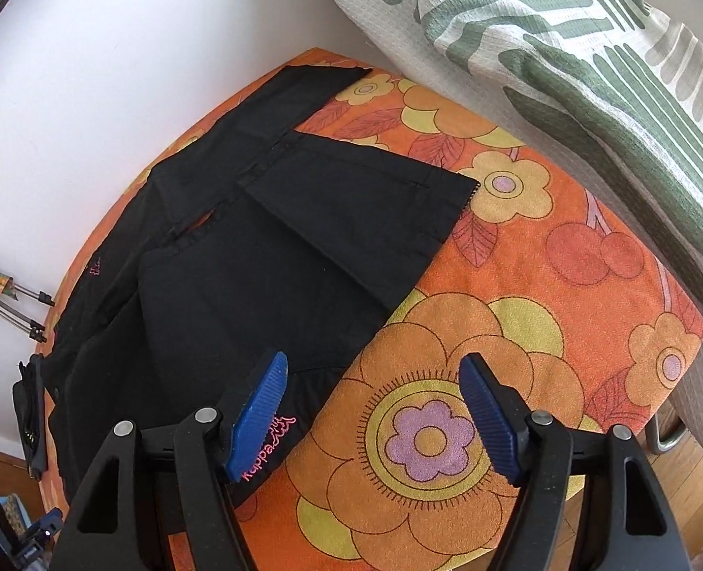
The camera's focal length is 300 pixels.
Q: Is the point at column 197, row 424 farther from the camera than the point at column 390, row 135? (Y/N)
A: N.
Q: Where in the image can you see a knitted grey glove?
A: There isn't a knitted grey glove in this view.
Q: How much further from the lens than the point at column 369, row 462 is the point at column 346, row 172? A rough figure will do. Answer in a sentence.
A: Depth difference is 9 centimetres.
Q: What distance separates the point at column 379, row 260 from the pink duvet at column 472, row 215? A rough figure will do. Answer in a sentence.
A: I'd need a view that shows the pink duvet, and this one doesn't.
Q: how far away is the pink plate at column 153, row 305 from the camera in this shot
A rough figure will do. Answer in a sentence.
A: There isn't a pink plate in this view.
